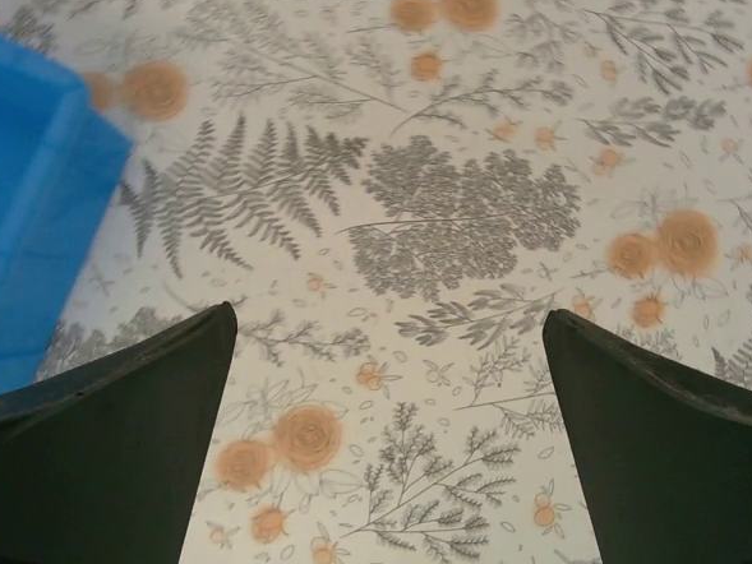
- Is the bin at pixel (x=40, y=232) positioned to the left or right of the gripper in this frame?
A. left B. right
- A
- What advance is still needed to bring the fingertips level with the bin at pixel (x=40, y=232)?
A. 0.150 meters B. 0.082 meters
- B
